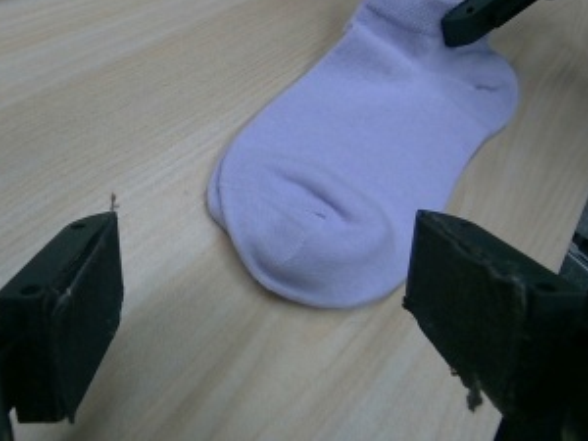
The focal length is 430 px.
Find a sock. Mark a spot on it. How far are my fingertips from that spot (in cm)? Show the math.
Where the fingertips would meet: pixel (269, 234), depth ≈ 11.4 cm
Sock: pixel (349, 155), depth ≈ 18.0 cm
Forward = object depth − fingertip depth = 18.0 − 11.4 = 6.6 cm
Right of the fingertips ≈ 3.9 cm
Down from the fingertips ≈ -2.9 cm
Distance = √(forward² + right² + down²) = √(6.6² + 3.9² + (-2.9)²) = 8.2 cm
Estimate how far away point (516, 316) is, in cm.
6.6
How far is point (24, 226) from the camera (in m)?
0.13
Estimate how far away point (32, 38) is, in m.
0.16
